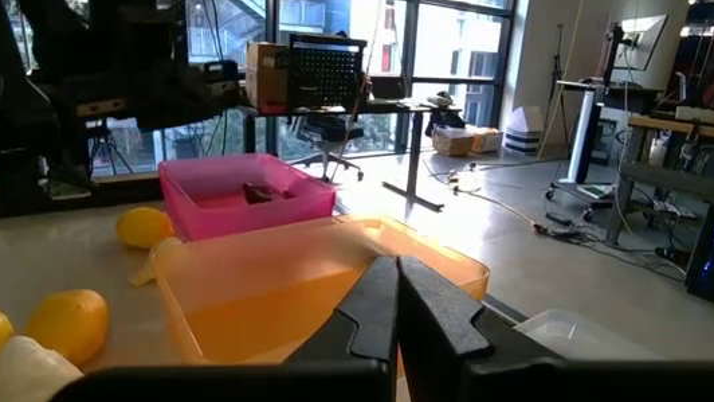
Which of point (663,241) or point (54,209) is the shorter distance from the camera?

point (54,209)

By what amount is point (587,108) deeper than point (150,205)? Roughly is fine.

approximately 3.1 metres

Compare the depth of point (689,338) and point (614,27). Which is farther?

point (614,27)

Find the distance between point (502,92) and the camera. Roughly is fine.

approximately 5.4 metres

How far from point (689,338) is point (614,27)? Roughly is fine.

approximately 2.1 metres

